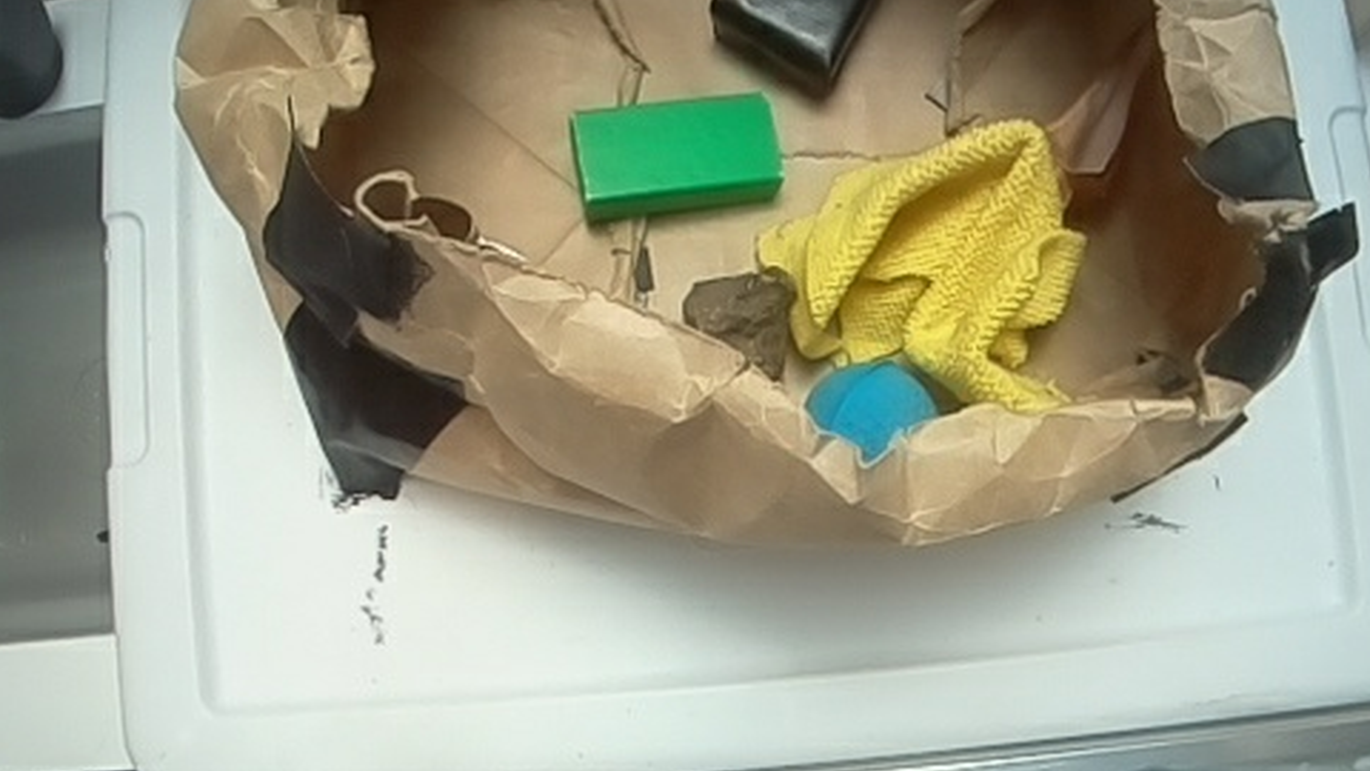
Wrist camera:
is the green block at pixel 677,155 thinner than 70 millimeters across
(yes/no) Answer: yes
Need the green block at pixel 677,155's length. Answer: about 61 millimeters
From the camera, how far is the yellow cloth at pixel 940,255? Answer: about 269 millimeters
What's the depth to the black wallet at pixel 792,1? Answer: about 279 millimeters
